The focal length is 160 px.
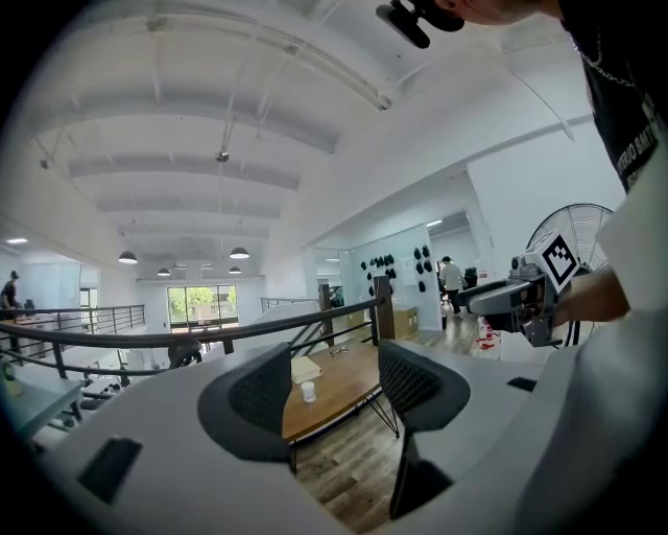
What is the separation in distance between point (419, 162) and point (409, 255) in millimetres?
2457

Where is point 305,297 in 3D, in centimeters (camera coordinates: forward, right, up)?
(386.4, -74.2, -77.2)

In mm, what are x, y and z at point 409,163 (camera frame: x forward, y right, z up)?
(1425, 800, 1105)

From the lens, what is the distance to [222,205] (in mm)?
3645

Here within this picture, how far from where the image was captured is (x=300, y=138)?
2050 mm

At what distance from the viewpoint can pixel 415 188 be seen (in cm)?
152.4

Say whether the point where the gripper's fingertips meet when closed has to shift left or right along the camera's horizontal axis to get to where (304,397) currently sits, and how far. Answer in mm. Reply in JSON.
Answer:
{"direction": "left", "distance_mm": 142}

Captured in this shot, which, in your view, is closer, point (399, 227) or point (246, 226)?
point (399, 227)

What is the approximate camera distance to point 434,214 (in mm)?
2949

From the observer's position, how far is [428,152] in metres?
1.235

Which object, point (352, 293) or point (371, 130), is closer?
point (371, 130)

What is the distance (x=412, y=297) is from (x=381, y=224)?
2015 mm

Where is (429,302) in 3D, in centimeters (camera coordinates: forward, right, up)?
(311.1, 206.7, -79.0)

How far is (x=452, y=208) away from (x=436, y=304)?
2020 mm

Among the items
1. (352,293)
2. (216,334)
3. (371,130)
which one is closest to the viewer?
(216,334)

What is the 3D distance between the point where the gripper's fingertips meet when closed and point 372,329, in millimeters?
1707

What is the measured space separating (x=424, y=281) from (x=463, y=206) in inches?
69.61

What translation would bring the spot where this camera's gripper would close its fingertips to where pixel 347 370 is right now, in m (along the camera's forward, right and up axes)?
(0.698, 0.061, -0.543)

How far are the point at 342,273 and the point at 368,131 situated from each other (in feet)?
11.924

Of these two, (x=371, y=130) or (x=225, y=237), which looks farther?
(x=225, y=237)

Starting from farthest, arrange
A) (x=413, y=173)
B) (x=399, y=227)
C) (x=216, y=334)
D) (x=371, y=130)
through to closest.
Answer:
(x=399, y=227) > (x=371, y=130) > (x=413, y=173) > (x=216, y=334)

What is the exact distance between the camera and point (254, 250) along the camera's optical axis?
19.930 ft

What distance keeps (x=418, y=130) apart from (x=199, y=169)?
12.064 feet

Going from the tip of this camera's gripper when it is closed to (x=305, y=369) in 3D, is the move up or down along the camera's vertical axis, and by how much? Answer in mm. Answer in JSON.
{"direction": "down", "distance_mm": 520}

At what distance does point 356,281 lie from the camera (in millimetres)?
4826

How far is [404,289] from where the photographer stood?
360.5 centimetres

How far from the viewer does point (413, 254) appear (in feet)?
11.123
